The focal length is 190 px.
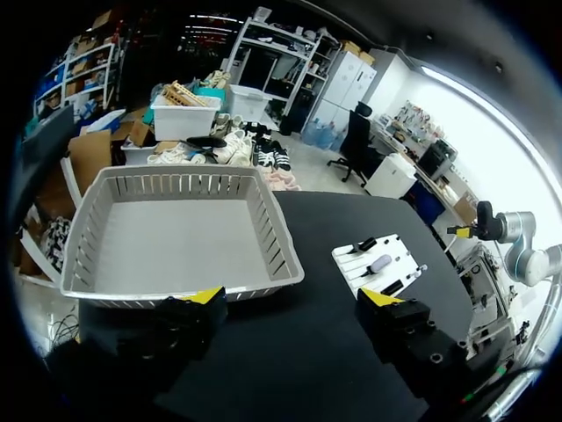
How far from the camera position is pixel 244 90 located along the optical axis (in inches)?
45.19

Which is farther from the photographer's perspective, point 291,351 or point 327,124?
point 327,124

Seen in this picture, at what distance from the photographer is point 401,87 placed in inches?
105.48

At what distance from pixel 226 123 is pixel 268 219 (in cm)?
100.4

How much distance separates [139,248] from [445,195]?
2950 mm

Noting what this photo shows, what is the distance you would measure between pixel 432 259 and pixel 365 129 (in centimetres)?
184.4

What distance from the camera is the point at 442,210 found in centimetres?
220.5

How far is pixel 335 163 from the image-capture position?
264.7 cm

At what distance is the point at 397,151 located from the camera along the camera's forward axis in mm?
2446

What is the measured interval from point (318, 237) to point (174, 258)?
29.3cm

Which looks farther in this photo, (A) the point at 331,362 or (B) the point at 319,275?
(B) the point at 319,275

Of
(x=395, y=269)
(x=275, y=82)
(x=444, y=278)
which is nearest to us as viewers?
(x=395, y=269)

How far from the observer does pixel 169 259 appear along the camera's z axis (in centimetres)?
24.4

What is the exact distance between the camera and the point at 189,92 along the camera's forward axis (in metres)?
0.777

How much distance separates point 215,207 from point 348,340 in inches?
14.00

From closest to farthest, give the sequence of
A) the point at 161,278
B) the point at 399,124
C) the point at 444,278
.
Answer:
the point at 161,278, the point at 444,278, the point at 399,124

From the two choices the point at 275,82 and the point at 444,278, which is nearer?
the point at 444,278

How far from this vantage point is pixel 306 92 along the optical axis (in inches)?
102.92

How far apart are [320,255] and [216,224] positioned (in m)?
0.213

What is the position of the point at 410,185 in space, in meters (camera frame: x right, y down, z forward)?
(1.595, -0.485, 2.146)

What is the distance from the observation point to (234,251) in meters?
0.305

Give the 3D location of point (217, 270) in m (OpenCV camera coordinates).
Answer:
(-0.122, 0.078, 0.271)

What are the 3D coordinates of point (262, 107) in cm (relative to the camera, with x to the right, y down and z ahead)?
(-24.0, -85.8, 119.9)
